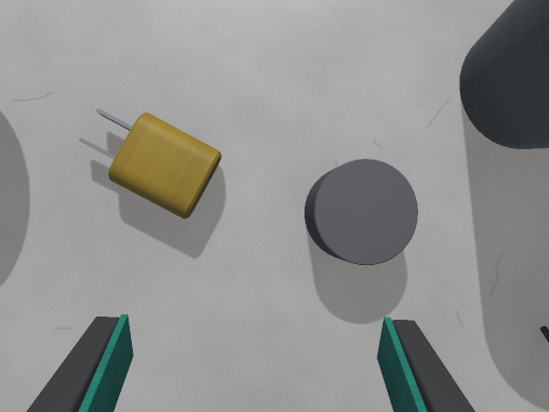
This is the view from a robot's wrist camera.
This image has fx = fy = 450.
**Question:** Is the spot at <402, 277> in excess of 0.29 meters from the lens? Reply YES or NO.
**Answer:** NO

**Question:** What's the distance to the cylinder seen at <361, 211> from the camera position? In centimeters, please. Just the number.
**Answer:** 16.4

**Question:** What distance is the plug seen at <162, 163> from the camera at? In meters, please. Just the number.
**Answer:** 0.163

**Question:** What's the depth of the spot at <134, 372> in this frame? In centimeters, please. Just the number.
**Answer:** 17.6

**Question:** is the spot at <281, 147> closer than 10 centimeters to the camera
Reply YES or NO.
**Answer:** NO

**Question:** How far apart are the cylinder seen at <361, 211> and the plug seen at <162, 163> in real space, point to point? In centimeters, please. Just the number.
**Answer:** 7.5

